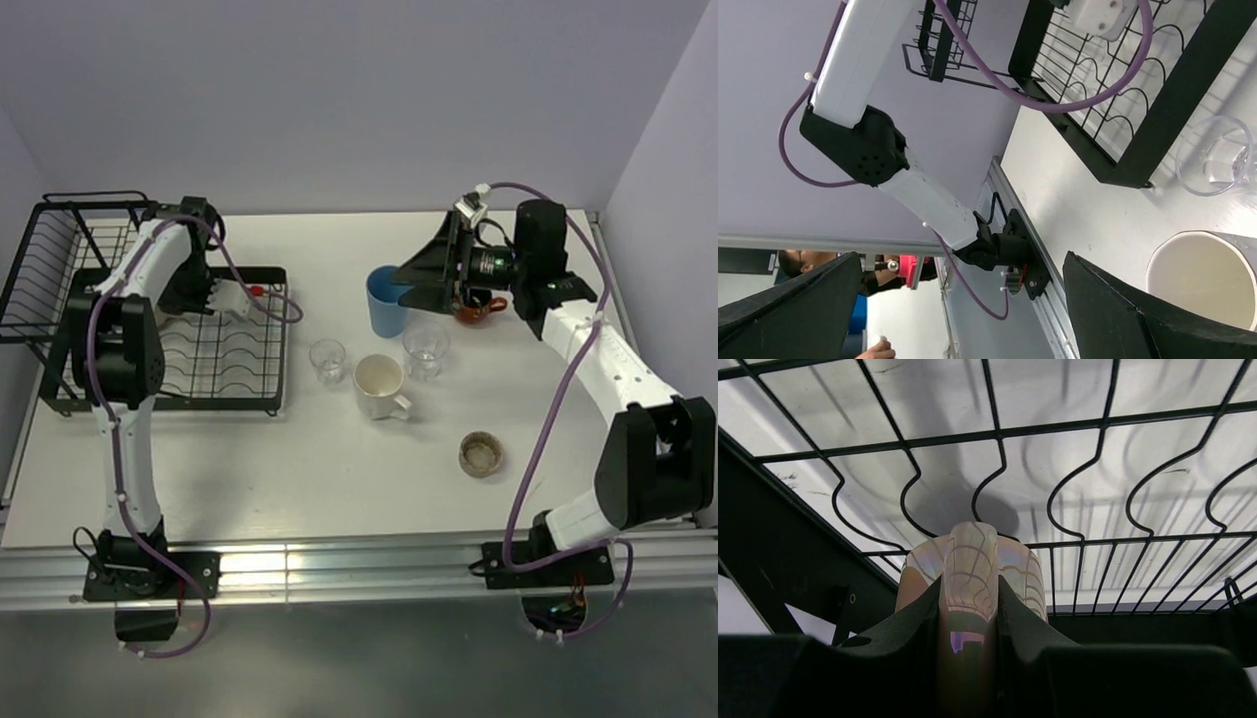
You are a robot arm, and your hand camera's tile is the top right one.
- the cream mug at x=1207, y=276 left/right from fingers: Right by 7.2 inches
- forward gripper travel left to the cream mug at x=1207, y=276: 2.2 inches
